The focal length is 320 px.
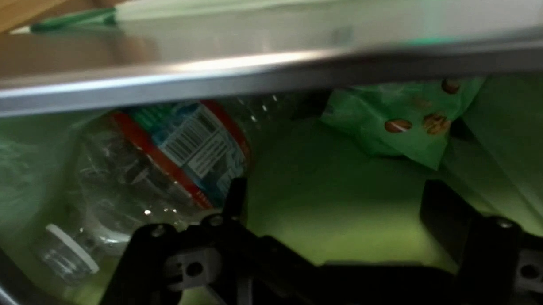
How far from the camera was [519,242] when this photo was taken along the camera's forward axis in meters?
0.105

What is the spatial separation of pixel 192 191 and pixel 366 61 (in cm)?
11.3

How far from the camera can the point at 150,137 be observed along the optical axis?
147 mm

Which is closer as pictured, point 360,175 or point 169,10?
point 169,10

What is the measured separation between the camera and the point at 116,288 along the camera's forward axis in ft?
0.271

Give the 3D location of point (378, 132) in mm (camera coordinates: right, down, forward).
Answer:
(63, -12, 193)

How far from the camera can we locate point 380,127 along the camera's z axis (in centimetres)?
19.1

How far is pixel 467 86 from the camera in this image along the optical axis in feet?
0.584

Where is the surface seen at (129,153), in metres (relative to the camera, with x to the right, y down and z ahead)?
(-0.065, 0.001, 0.148)

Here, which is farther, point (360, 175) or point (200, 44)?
point (360, 175)

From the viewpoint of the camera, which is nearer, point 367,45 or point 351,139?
point 367,45

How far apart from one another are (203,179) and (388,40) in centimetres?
11.4

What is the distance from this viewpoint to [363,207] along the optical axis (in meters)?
0.171

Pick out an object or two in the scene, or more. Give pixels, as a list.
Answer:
- clear bottle [120, 184]

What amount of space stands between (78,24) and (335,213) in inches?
5.36

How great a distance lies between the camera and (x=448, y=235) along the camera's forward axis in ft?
0.440

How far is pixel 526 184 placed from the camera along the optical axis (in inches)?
6.03
